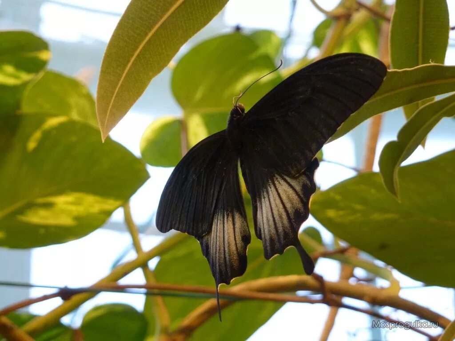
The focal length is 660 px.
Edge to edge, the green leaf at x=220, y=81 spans 52 millimeters.
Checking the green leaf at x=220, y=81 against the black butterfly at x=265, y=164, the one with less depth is the black butterfly.
